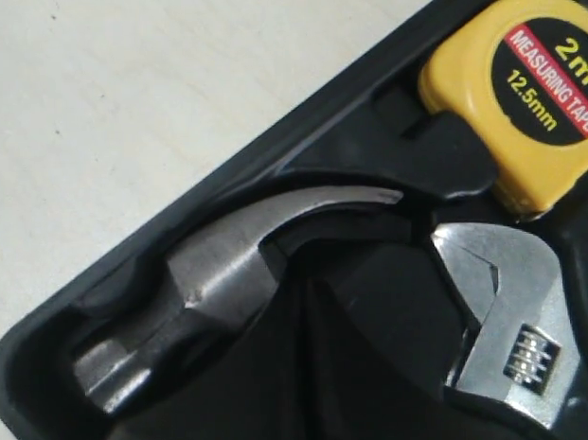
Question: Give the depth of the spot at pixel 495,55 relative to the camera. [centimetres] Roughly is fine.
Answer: 14 cm

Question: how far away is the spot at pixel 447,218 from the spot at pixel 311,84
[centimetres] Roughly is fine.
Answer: 6 cm

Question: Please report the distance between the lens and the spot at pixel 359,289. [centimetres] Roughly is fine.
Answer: 13 cm

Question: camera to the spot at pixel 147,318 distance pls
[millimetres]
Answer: 121 mm

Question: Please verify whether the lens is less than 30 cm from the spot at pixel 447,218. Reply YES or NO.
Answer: YES

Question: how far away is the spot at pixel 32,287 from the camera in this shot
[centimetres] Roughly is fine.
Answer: 14 cm

